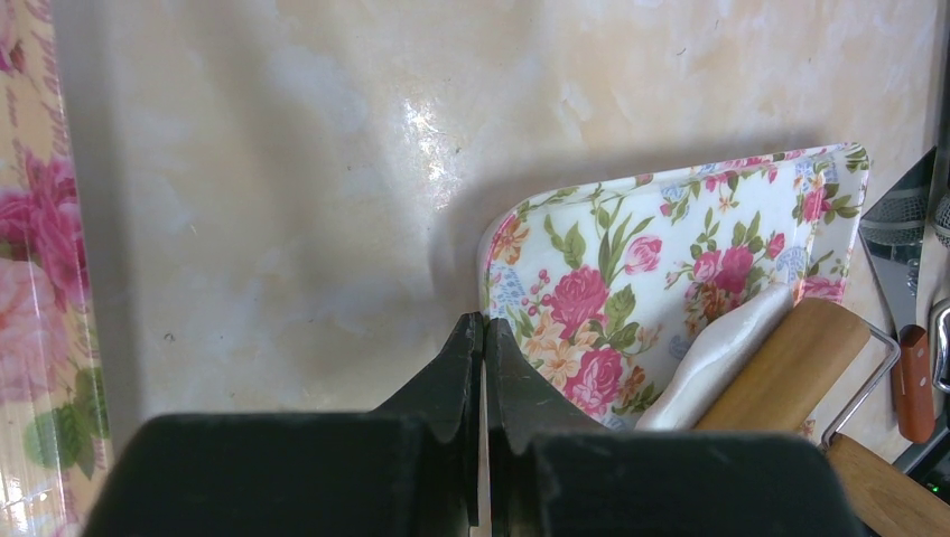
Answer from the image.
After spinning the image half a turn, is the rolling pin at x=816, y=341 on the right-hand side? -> no
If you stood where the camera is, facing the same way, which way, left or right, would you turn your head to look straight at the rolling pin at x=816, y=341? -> right
